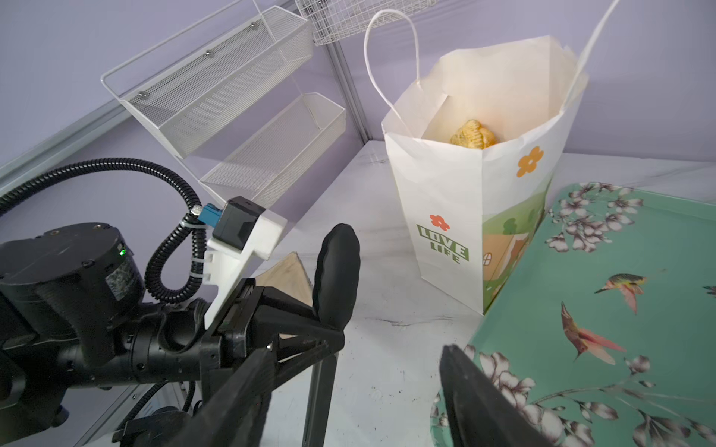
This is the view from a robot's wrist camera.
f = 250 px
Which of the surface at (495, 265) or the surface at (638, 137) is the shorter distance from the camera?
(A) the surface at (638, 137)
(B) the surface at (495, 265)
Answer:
(B)
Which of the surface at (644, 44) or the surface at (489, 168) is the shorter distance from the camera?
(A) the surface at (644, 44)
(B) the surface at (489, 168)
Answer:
(B)
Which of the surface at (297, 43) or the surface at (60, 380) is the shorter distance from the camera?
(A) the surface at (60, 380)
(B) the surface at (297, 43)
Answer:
(A)
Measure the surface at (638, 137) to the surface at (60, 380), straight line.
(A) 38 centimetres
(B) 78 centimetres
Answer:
(B)
